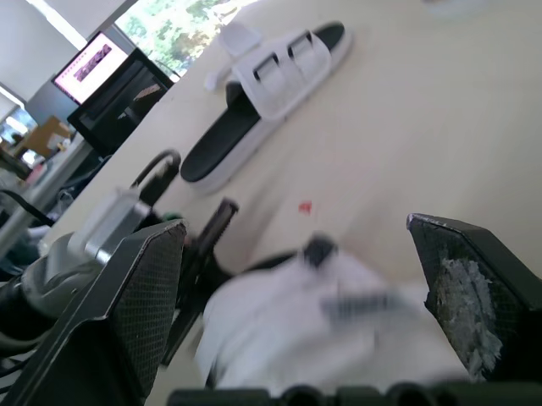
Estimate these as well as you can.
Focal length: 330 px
farther item, the screen located at (89, 68) vs point (446, 255): screen located at (89, 68)
which farther point (47, 140) or point (212, 150): point (47, 140)
line length point (255, 84) to the screen located at (89, 68) (centimetres): 163.1
point (177, 93) vs point (461, 246) closest: point (461, 246)
camera range to point (225, 308) (centimetres): 17.7
